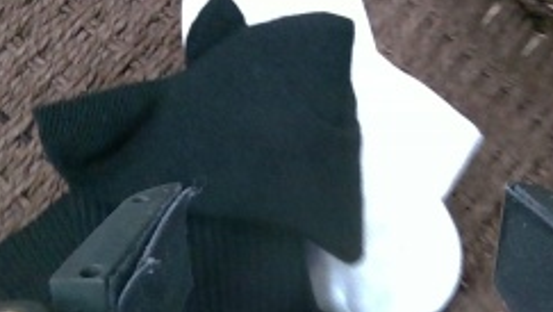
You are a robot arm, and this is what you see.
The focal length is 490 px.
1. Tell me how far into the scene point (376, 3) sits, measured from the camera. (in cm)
22.1 centimeters
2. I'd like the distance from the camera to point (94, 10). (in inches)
8.5 inches
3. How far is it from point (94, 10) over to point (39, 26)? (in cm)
2.4 centimeters
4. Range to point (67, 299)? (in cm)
6.7 centimeters
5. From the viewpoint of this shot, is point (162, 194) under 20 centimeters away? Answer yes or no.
yes
